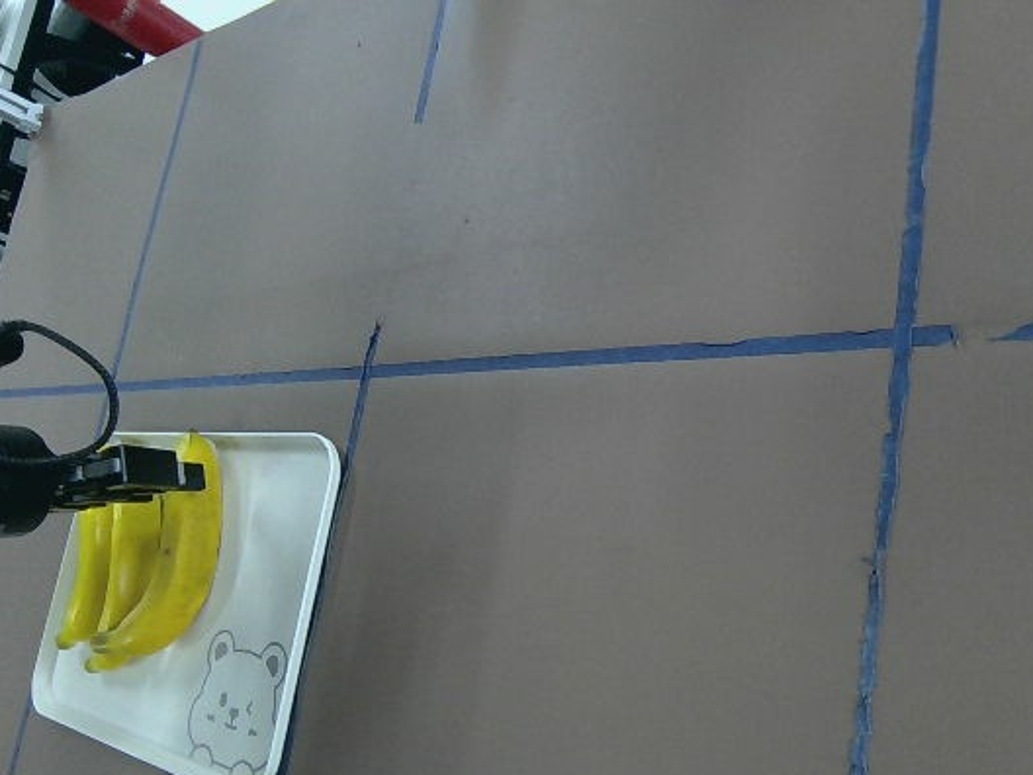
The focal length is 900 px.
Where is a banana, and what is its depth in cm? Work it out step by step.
Position in the image: (180, 588)
Edge pixels: (132, 659), (218, 464)
Size in pixels = √((218 − 132)² + (659 − 464)²) = 213 px
Real size ≈ 17.2 cm
Distance from the camera = focal length × real size / size in pixels = 900 × 17.2 / 213 = 72.7 cm
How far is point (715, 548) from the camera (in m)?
0.469
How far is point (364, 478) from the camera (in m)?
0.649
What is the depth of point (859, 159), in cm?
47.2
